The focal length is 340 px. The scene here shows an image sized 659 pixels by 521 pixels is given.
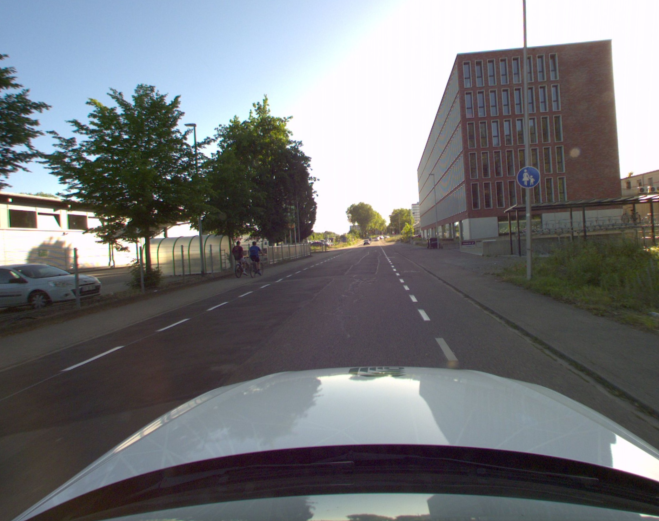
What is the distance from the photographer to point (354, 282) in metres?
12.1

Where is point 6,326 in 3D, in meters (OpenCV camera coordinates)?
(-6.87, 1.36, 8.42)

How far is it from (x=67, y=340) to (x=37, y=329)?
1.71m

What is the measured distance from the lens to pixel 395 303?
7937mm

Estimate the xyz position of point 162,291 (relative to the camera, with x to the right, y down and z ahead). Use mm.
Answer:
(-5942, 1075, 13381)

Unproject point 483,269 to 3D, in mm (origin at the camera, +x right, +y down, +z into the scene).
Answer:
(6678, 396, 13988)

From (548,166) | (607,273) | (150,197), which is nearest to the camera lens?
(607,273)

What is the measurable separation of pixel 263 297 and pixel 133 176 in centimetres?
629

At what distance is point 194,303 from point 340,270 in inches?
304

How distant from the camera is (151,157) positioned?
13677 mm

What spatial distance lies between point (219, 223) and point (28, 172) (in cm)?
1264

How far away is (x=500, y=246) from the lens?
22.1 m

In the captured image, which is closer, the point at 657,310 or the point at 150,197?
the point at 657,310

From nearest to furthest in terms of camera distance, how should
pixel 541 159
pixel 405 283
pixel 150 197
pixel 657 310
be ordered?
pixel 657 310
pixel 405 283
pixel 150 197
pixel 541 159

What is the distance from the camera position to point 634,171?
50960 mm

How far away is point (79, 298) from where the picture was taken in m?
11.9

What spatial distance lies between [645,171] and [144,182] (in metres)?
68.9

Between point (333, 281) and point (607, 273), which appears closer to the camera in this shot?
point (607, 273)

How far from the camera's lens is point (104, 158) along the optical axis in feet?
47.1

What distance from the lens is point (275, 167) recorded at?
2571 centimetres

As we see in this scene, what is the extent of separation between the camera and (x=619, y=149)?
32.4 meters

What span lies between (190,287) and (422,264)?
11543mm

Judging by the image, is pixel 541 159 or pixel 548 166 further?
pixel 548 166
